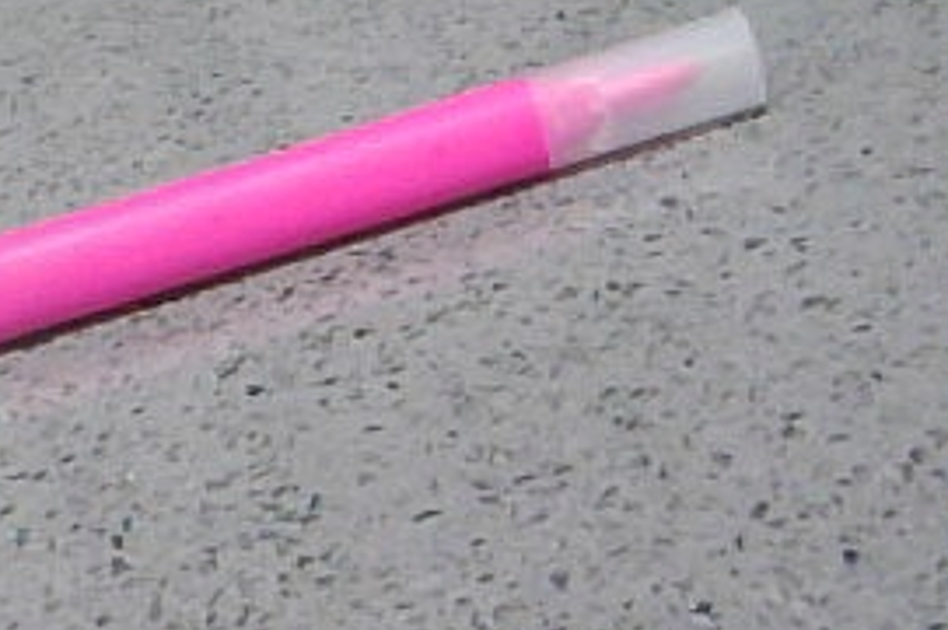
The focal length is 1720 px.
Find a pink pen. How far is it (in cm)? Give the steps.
Position in the image: (22, 281)
Edges: (325, 136), (354, 233)
Size in pixels = sqrt((354 - 325)**2 + (233 - 136)**2) = 101 px
Physical size ~ 1.6 cm
Distance from the camera = focal length * physical size / size in pixels = 1720 * 1.6 / 101 = 27.2 cm
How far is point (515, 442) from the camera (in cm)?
21.6
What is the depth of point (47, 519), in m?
0.226
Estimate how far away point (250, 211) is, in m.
0.258
